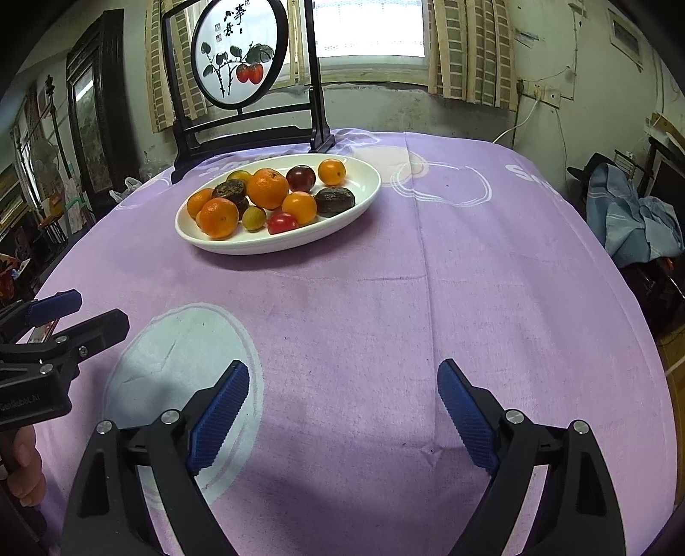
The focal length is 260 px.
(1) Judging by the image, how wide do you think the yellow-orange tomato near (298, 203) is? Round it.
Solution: Roughly 4 cm.
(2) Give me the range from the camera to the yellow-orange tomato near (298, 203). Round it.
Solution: Close to 25 cm.
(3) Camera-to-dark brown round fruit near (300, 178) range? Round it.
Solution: I'd say 30 cm.
